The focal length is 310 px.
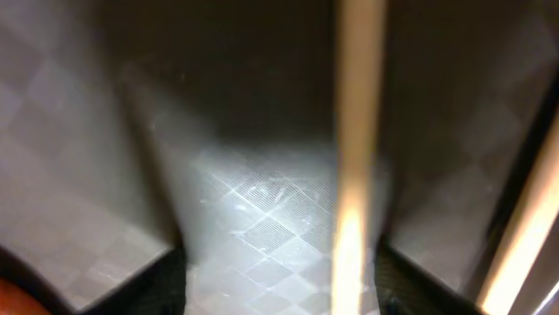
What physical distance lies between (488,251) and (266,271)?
72 millimetres

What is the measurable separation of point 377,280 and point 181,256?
0.058m

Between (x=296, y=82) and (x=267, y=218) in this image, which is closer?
(x=296, y=82)

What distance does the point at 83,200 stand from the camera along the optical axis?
0.083 m

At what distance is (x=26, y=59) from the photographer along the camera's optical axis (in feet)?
0.207

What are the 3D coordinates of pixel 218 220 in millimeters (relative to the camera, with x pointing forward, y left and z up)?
(88, 18, -18)

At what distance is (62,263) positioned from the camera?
0.097 metres

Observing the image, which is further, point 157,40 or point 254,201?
point 254,201

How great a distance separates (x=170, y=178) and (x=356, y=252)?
2.38 inches

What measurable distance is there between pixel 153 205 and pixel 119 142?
0.021 m

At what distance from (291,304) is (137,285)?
62mm

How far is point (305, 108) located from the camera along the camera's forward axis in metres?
0.071

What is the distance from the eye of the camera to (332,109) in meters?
0.071

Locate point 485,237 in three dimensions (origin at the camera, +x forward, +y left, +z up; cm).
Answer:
(9.5, -6.4, -2.5)

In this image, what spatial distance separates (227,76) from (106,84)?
1.06 inches

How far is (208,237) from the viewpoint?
0.302 ft

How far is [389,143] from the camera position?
7.6cm

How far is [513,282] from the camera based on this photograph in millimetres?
99

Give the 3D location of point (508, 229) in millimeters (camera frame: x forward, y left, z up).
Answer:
(92, -68, -21)

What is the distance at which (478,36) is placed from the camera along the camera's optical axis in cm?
6.3

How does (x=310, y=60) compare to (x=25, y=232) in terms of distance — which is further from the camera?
(x=25, y=232)
